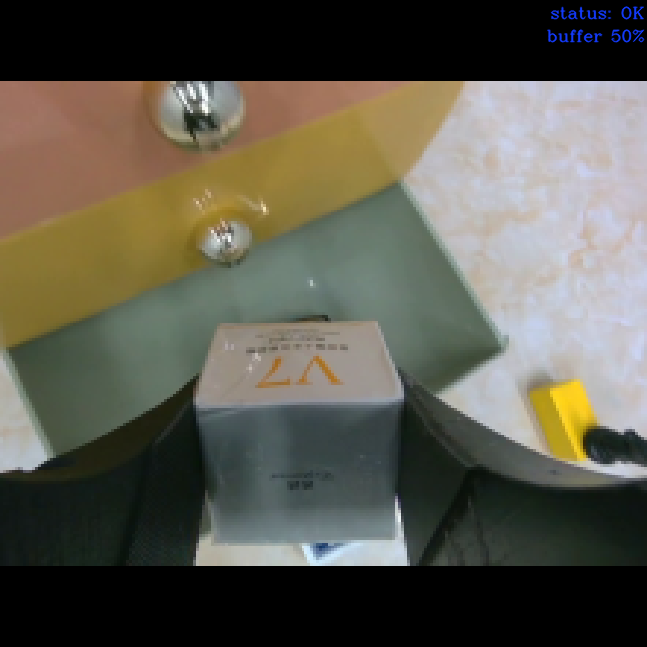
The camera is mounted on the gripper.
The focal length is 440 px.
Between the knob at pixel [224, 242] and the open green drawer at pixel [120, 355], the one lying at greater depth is the open green drawer.
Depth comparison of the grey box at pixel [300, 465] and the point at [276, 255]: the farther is the point at [276, 255].
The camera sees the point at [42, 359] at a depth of 199 mm.
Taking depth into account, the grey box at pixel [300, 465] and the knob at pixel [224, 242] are 89 mm apart.
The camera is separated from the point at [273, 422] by 107 mm.
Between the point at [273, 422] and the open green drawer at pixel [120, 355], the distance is 178 mm.
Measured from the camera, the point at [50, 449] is 182 mm away.
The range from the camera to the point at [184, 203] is 146 mm.
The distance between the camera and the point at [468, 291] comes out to 229 mm.
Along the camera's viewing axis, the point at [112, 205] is 128 mm out.
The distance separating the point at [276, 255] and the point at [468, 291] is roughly 132 mm.
